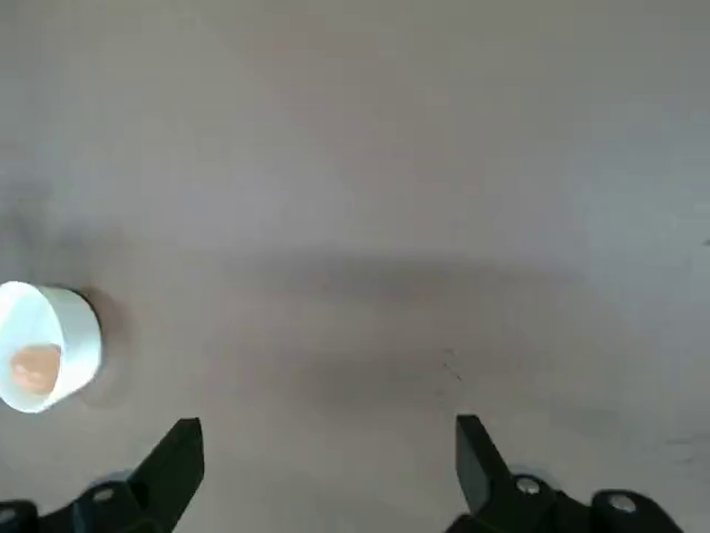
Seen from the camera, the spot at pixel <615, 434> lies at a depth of 24.9 cm.
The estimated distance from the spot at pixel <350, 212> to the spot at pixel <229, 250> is 11.1 cm.
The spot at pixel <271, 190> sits 33.4 cm from the camera.
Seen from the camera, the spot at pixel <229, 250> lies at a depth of 35.1 cm.
